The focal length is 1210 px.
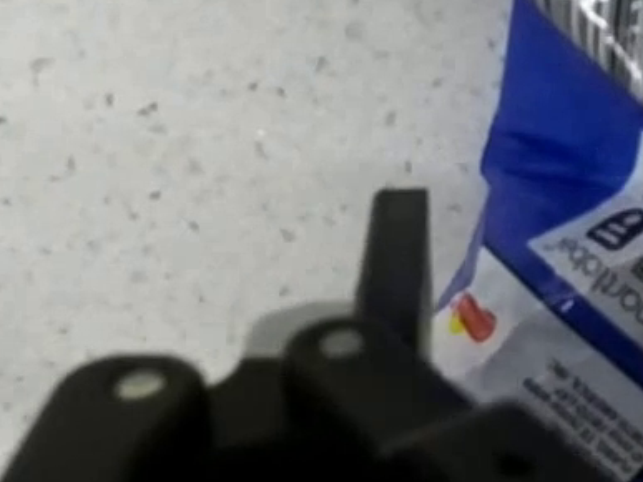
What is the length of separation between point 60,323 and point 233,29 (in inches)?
3.24

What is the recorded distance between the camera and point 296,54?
21.4cm

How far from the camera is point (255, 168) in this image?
0.758 ft

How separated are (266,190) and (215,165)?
11mm

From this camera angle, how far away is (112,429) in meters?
0.110

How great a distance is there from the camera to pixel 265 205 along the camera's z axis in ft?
0.775

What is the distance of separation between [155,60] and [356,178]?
4.2 centimetres

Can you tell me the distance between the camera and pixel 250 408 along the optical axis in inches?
4.78

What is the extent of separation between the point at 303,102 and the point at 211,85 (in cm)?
1.7

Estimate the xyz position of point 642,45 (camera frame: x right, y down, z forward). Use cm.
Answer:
(4.2, -2.6, 15.5)

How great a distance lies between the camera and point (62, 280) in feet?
0.840

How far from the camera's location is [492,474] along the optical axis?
0.301 feet

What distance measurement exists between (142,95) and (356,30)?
0.140 feet

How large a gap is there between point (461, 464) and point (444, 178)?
0.135 metres

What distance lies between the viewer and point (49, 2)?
21.7 cm

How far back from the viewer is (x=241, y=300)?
0.251 m

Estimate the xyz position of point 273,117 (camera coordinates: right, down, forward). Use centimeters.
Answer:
(-0.9, -2.3, 22.3)

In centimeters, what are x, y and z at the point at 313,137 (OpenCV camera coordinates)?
(-0.1, -1.9, 22.4)
